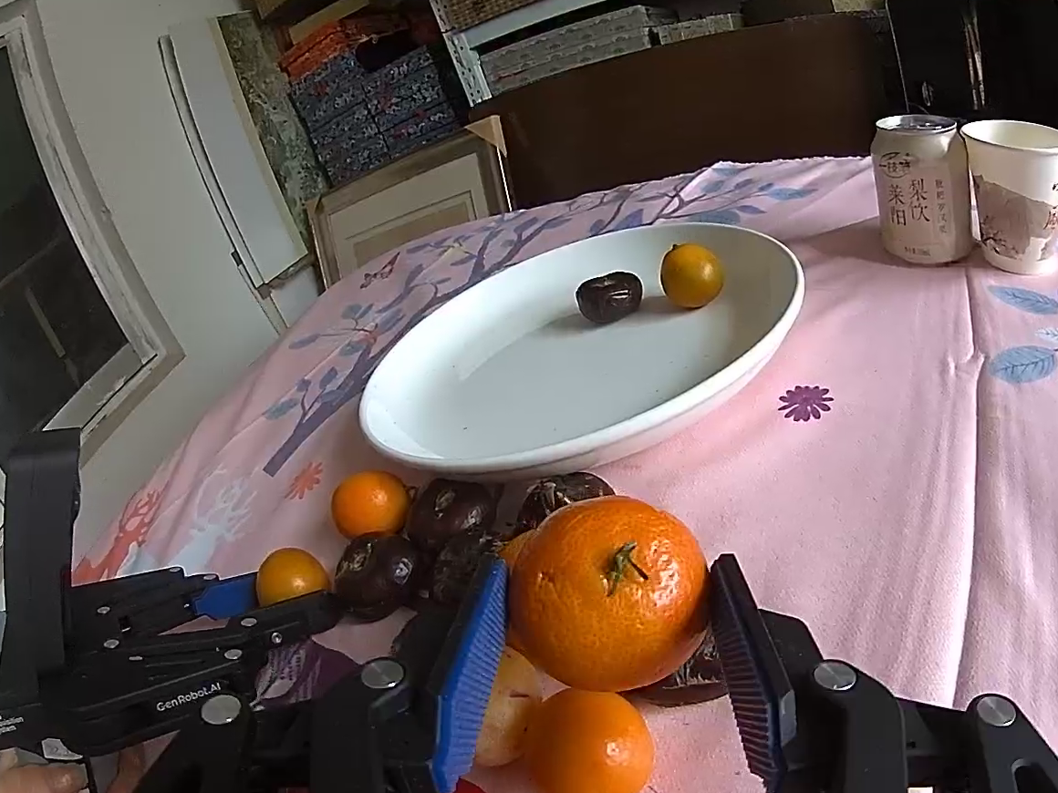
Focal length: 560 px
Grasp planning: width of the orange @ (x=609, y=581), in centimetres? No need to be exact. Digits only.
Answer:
4
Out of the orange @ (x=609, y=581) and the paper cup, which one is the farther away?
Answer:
paper cup
